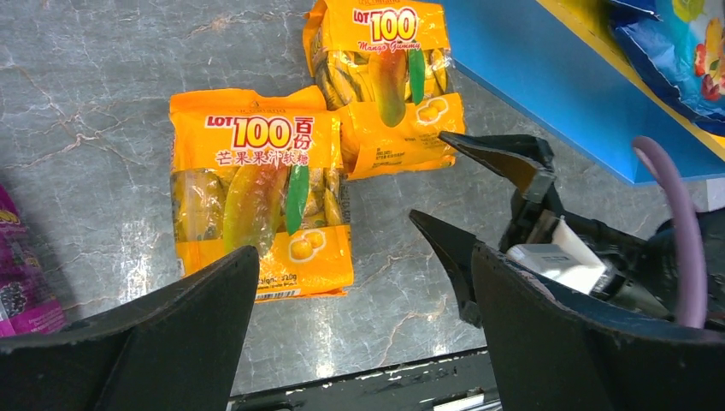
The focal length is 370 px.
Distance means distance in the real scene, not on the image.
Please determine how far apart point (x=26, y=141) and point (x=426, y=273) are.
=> 14.4 inches.
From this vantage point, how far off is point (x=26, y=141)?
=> 10.7 inches.
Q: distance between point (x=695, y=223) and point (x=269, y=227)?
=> 9.9 inches.
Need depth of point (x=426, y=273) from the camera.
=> 16.0 inches.
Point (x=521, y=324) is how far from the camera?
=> 3.9 inches.
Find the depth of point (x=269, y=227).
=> 10.7 inches.
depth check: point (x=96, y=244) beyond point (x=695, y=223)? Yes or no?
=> Yes.
